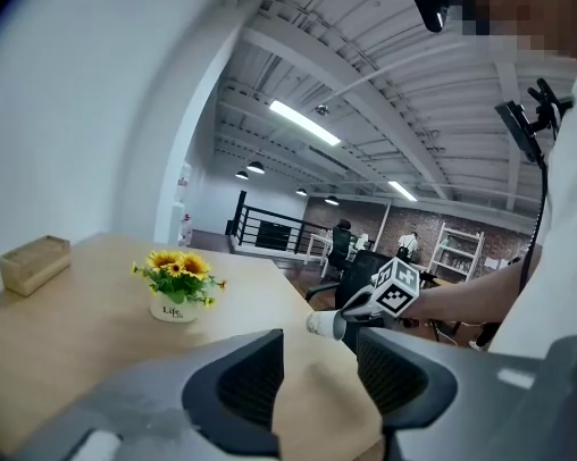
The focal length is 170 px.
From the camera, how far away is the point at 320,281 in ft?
9.86

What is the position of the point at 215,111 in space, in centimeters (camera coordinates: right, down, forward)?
(-150.6, -235.1, 301.3)

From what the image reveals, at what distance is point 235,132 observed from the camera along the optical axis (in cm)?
414.0

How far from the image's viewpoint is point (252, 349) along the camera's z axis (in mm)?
78

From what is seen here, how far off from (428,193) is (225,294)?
15.890ft

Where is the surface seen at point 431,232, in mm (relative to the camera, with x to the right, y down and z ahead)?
(3369, -2, 3266)

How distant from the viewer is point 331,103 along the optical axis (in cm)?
228.0

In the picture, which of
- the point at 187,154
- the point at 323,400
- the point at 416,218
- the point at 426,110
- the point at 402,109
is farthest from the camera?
the point at 416,218

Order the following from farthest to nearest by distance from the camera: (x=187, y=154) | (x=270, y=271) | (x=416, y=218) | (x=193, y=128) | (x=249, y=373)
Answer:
(x=416, y=218) → (x=187, y=154) → (x=193, y=128) → (x=270, y=271) → (x=249, y=373)

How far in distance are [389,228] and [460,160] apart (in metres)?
2.48

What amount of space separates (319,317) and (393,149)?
3.49 meters

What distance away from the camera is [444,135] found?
1.74 m

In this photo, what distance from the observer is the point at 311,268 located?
140.99 inches

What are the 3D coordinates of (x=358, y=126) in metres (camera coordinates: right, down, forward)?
(1.145, -1.817, 2.567)

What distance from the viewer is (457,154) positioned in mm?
1912

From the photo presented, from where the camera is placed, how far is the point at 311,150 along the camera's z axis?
3.78 m

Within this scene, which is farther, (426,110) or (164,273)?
(426,110)

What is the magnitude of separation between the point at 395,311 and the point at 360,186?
195.53 inches

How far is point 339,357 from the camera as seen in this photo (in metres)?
0.38

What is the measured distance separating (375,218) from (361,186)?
39.88 inches

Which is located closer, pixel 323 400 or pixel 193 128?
pixel 323 400

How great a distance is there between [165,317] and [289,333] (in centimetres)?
33.1

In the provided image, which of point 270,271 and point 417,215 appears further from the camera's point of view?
point 417,215
